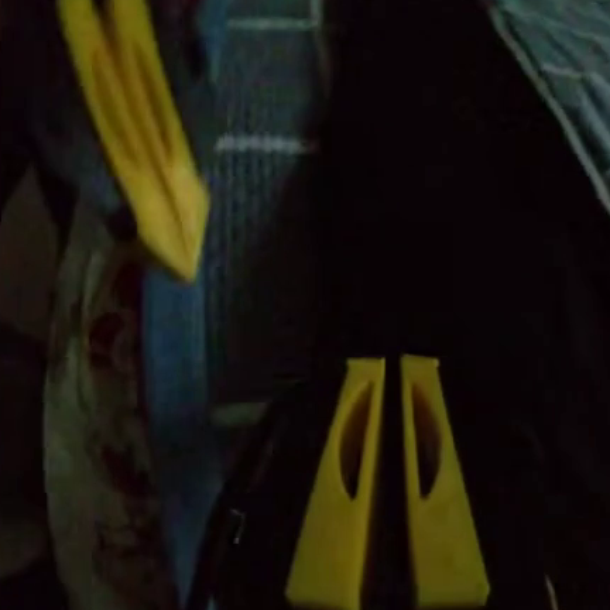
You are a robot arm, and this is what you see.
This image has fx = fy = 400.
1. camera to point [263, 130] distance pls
By my estimate, point [263, 130] is 328 mm from the camera.
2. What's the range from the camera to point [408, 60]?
From the viewpoint of this photo, point [408, 60] is 389 mm away.
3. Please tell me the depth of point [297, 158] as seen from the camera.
Point [297, 158] has a depth from the camera of 315 mm.
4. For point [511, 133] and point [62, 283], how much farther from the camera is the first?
The depth gap between point [62, 283] and the farther point [511, 133] is 78 mm.
